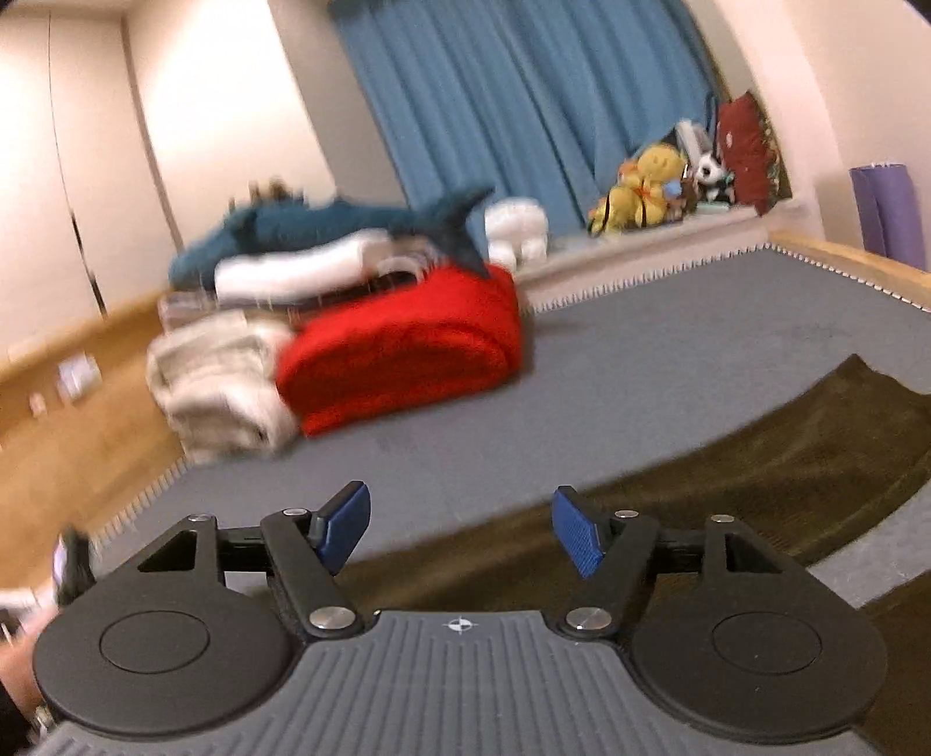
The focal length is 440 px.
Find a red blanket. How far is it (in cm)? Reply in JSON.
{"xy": [437, 339], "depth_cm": 87.7}
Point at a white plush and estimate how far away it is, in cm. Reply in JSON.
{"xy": [515, 224], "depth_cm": 134.9}
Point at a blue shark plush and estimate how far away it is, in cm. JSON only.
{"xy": [276, 227], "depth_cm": 111.0}
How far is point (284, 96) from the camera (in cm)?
123.7
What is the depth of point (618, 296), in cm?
121.0
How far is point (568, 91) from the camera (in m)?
1.63
